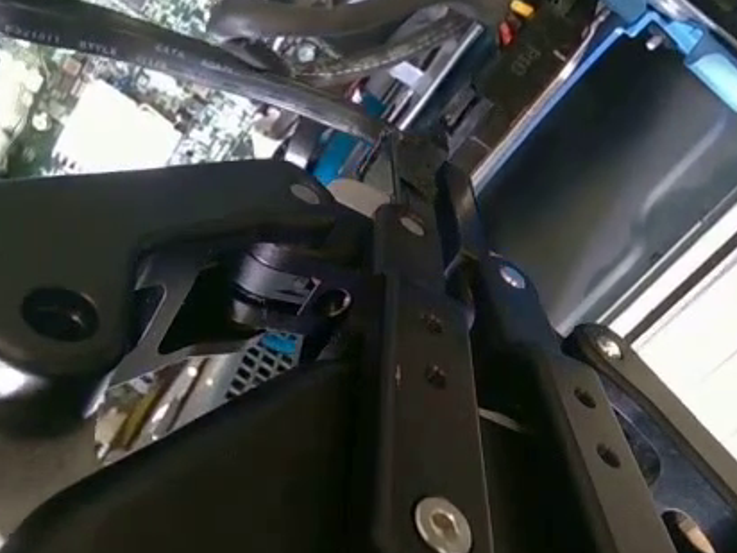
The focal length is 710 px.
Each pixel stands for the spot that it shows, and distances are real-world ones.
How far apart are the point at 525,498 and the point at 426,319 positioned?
25mm

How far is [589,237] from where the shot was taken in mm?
213

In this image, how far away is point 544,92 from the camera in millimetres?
163

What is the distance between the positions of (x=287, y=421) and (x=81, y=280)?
26 mm

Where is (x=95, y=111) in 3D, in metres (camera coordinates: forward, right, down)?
(0.308, -0.119, -0.072)

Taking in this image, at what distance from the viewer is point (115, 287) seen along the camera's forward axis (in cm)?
7.6

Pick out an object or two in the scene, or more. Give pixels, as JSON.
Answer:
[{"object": "dark cable", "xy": [342, 22]}]

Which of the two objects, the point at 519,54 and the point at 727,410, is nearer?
the point at 519,54

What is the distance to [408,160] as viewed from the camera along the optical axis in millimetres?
142

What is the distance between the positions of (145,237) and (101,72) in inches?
9.97

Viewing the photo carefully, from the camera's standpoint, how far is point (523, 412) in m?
0.094

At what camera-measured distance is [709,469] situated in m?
0.097

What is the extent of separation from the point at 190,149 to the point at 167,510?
27.6 centimetres

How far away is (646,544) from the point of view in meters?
0.072

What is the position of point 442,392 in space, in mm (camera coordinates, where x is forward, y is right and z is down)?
(82, 9, 13)

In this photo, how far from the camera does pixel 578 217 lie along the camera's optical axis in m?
0.226

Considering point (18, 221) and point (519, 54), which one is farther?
point (519, 54)

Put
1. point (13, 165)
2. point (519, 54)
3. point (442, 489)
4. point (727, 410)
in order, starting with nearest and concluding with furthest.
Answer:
point (442, 489)
point (519, 54)
point (13, 165)
point (727, 410)
